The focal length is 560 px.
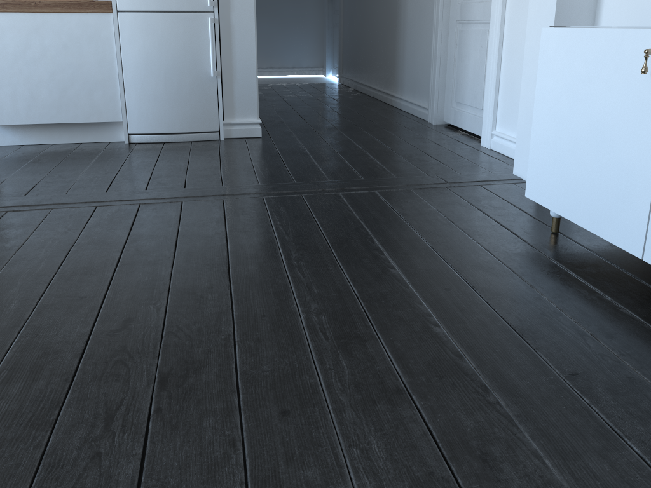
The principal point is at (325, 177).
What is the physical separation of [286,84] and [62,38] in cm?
408

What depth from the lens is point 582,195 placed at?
69.4 inches

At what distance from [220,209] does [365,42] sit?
429 cm

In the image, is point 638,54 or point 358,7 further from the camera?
point 358,7

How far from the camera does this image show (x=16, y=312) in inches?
58.2

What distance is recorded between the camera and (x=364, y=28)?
6219 mm

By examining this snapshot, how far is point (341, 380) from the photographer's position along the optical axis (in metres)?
1.20

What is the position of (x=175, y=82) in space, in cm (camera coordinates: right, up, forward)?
(-95, 60, 354)

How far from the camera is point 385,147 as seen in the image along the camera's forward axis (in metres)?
3.51

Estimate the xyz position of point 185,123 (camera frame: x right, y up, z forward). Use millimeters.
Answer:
(-906, 347, 3616)

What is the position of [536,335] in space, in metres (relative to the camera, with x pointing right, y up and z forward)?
(0.52, -0.39, 1.38)

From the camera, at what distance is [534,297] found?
157 centimetres

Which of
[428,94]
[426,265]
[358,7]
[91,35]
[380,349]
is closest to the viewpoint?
[380,349]

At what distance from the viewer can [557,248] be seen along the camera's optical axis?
1922 mm

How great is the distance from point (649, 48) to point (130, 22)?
2.88 m

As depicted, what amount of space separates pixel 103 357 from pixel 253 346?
0.34 m

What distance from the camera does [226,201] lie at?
2.43 meters

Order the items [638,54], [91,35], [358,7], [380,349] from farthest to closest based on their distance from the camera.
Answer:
[358,7] → [91,35] → [638,54] → [380,349]

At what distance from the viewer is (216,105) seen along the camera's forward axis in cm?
365

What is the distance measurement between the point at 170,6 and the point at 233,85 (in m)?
0.62

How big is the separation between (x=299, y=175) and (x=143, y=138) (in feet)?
4.28

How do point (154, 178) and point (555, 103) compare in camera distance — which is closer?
point (555, 103)

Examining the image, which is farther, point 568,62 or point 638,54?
point 568,62
